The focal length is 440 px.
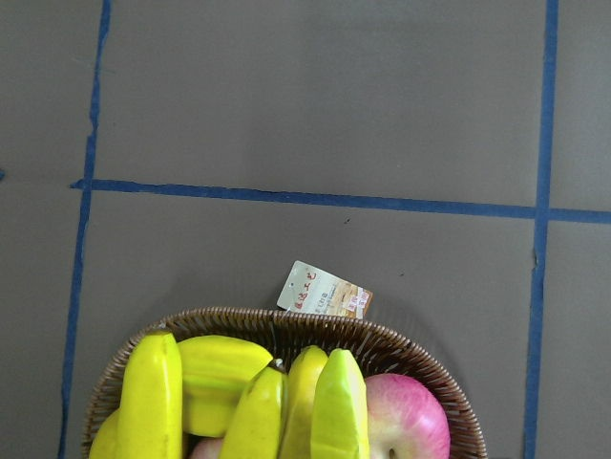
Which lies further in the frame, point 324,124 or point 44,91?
point 44,91

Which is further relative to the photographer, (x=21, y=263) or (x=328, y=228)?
(x=21, y=263)

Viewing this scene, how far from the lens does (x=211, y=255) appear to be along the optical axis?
0.393 m

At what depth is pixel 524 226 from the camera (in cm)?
36.6

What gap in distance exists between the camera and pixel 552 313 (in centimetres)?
36.0

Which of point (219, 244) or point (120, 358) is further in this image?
point (219, 244)

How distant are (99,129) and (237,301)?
206mm

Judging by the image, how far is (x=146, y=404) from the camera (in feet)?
0.918

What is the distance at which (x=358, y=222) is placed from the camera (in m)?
0.381

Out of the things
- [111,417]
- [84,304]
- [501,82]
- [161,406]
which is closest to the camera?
[161,406]

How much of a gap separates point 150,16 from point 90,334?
0.980 feet

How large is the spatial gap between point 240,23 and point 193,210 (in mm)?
176

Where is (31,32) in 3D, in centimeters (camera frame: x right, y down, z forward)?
(-26.6, -18.9, 42.5)

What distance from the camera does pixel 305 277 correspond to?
37.6 cm

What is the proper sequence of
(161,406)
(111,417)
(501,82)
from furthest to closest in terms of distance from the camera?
1. (501,82)
2. (111,417)
3. (161,406)

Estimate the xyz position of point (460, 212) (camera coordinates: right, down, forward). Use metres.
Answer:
(0.130, -0.013, 0.372)

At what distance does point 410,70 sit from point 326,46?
0.256 ft

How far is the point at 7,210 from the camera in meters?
0.417

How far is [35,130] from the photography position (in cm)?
41.8

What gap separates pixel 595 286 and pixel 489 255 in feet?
0.283

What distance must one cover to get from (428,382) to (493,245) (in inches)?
4.94

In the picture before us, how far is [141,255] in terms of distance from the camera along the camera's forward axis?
400 mm

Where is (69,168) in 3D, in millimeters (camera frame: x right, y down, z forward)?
(-222, -55, 412)
